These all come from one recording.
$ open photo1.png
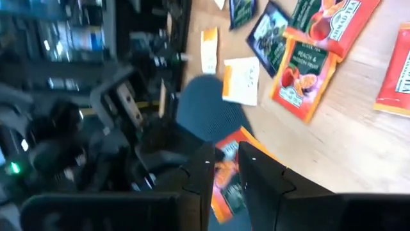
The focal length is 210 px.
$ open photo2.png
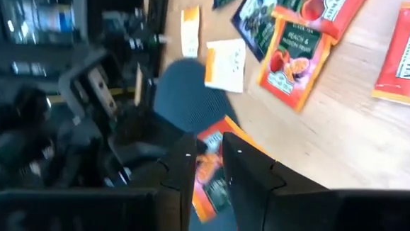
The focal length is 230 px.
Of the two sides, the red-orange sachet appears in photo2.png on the right.
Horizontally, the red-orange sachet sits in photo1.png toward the right.
